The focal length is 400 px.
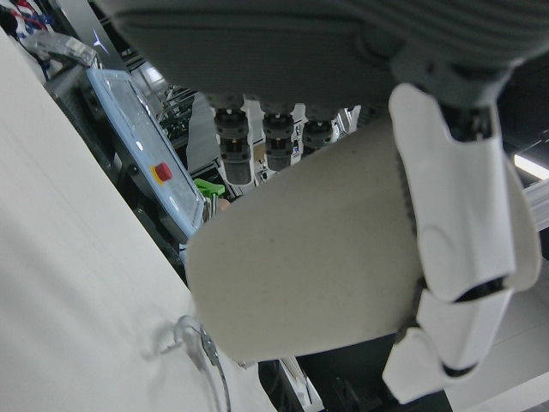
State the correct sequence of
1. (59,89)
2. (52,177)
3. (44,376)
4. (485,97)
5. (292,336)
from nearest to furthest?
(485,97) < (292,336) < (44,376) < (52,177) < (59,89)

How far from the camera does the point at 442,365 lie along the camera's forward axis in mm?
96

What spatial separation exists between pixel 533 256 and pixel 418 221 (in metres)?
0.04

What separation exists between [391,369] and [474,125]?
0.245ft

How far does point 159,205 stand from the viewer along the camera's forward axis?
61.0 cm

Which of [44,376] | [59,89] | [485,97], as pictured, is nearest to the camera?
[485,97]

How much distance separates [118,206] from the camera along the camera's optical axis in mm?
475

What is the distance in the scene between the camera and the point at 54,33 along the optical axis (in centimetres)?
64.8

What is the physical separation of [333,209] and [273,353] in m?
0.06

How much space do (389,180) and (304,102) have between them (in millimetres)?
33

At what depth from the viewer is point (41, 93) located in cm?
42.1

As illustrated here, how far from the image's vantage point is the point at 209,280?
5.23 inches

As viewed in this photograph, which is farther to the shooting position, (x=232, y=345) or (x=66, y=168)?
(x=66, y=168)

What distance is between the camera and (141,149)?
596 mm

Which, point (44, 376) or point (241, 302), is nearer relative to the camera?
point (241, 302)

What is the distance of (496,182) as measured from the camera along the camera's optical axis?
2.91 inches

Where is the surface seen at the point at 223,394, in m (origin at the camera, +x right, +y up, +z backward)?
(-0.069, -0.249, -0.519)

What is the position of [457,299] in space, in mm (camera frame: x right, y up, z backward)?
(39, -20, -84)

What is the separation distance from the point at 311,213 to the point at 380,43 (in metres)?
0.05

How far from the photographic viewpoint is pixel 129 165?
1.913 ft

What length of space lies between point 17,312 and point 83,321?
6.6cm

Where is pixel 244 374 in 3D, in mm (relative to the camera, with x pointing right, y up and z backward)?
(-50, -271, -630)
